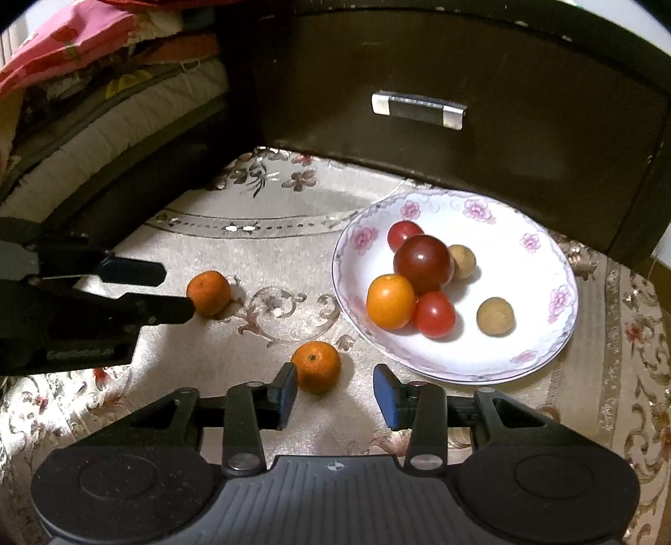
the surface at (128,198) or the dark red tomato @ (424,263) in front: the dark red tomato @ (424,263)
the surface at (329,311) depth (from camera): 22.9 centimetres
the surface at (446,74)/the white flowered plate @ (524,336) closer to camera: the white flowered plate @ (524,336)
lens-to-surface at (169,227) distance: 31.1 centimetres
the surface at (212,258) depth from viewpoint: 27.4 centimetres
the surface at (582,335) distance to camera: 18.6 centimetres
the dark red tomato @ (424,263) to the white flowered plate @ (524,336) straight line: 8.7 centimetres
